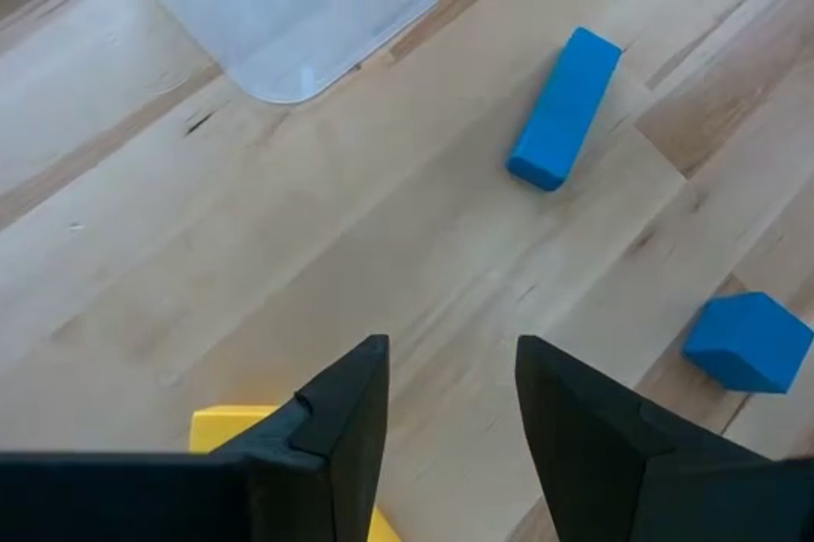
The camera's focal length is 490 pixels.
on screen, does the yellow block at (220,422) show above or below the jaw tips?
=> Below.
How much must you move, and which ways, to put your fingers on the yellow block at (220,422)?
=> Left: 0.074 meters, down: 0.044 meters, forward: 0.036 meters.
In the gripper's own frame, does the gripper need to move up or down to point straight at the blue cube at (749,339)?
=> Down.
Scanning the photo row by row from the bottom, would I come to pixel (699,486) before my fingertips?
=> Yes.
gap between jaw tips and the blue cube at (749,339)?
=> 0.150 meters.
